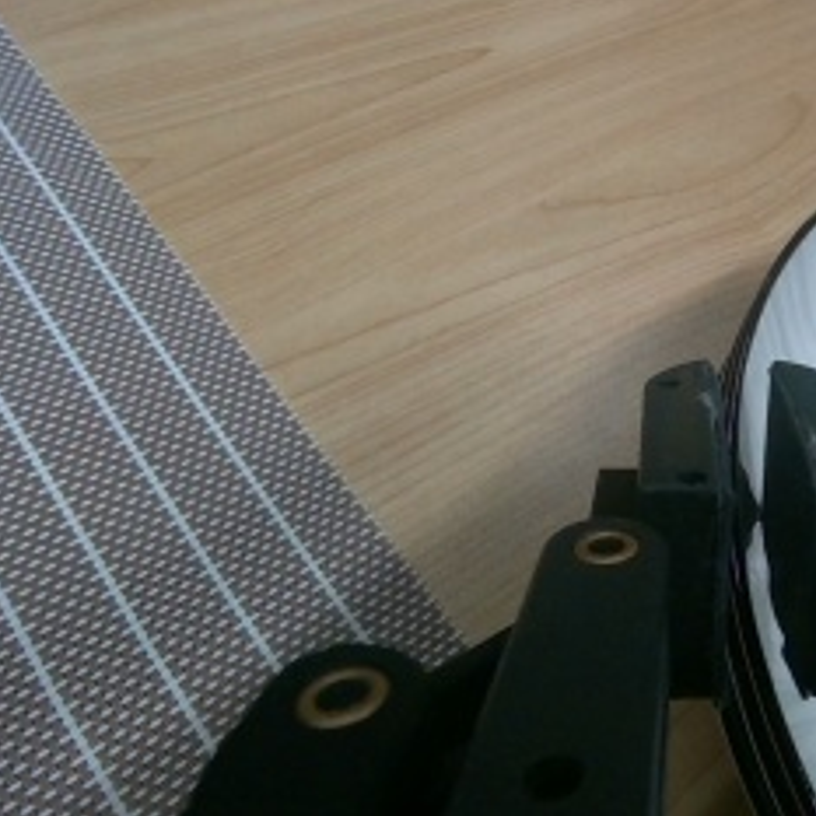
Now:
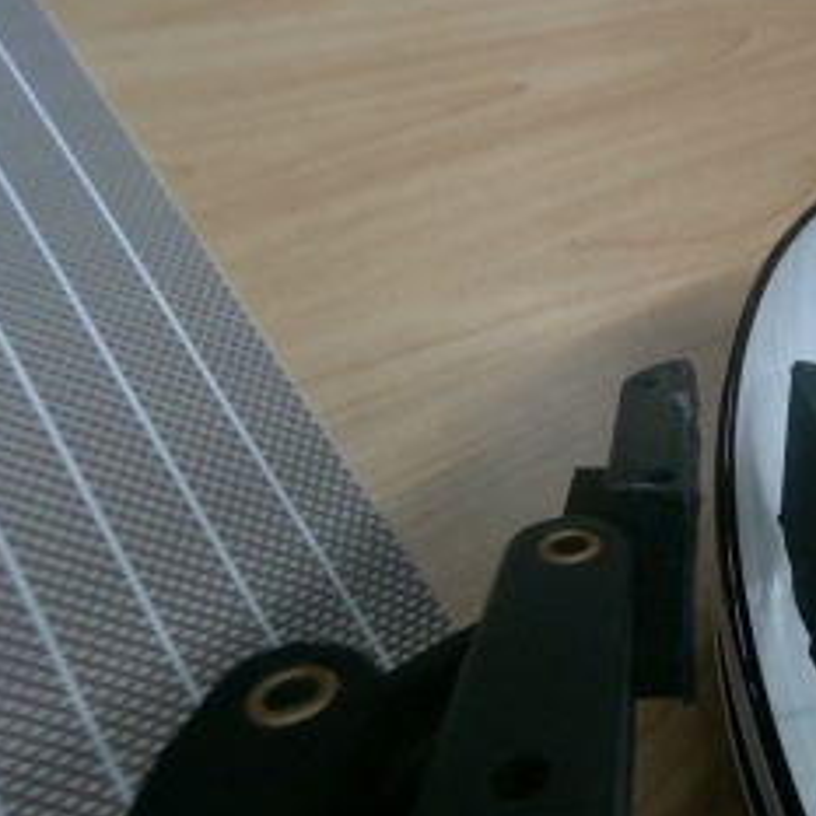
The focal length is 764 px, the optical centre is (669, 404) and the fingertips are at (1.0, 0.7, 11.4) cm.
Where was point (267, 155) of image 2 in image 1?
[224, 140]
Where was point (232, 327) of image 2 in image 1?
[197, 318]
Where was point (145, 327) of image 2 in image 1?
[106, 322]
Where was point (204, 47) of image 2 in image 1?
[156, 38]
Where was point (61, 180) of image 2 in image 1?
[17, 184]
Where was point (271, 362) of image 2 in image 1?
[240, 353]
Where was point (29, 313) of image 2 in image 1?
out of view
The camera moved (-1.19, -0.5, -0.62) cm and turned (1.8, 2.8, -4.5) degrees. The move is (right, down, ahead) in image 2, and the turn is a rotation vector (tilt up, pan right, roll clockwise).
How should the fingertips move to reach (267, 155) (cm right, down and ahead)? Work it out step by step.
In image 1: (224, 140)
Lens distortion: small
Corrected for the turn = (224, 140) rotated by (-1.8, -2.8, 4.5) degrees = (200, 123)
Disparity in x = 200 - 267 = -67 px
Pixels from centre = 200 - 669 = -469 px
Depth = (focal length · move right - pixels from centre · move ahead) / disparity = (764 · (-1.19) - (-469) · (-0.62)) / (-67) = (-909.16 - 290.78) / (-67) = -1199.94 / (-67) = 17.9 cm
Right of the camera = (x - centre x) · depth / focal length = (267 - 669) · 17.9 / 764 = -9.4 cm
Down from the camera = (y - centre y) · depth / focal length = (155 - 404) · 17.9 / 764 = -5.8 cm
Offset = (right, down, depth) - fingertips = (-9.4, -5.8, 17.9) - (1.0, 0.7, 11.4) = (-10.4, -6.5, 6.5) cm
Between the fingers? no
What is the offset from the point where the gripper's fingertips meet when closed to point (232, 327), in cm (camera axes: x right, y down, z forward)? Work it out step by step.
In image 1: (197, 318)
Lens distortion: small
Corrected for the turn = (197, 318) rotated by (-1.8, -2.8, 4.5) degrees = (153, 301)
Disparity in x = 153 - 232 = -79 px
Pixels from centre = 153 - 669 = -516 px
Depth = (focal length · move right - pixels from centre · move ahead) / disparity = (764 · (-1.19) - (-516) · (-0.62)) / (-79) = (-909.16 - 319.92) / (-79) = -1229.08 / (-79) = 15.6 cm
Right of the camera = (x - centre x) · depth / focal length = (232 - 669) · 15.6 / 764 = -8.9 cm
Down from the camera = (y - centre y) · depth / focal length = (327 - 404) · 15.6 / 764 = -1.6 cm
Offset = (right, down, depth) - fingertips = (-8.9, -1.6, 15.6) - (1.0, 0.7, 11.4) = (-9.9, -2.3, 4.2) cm
Between the fingers? no
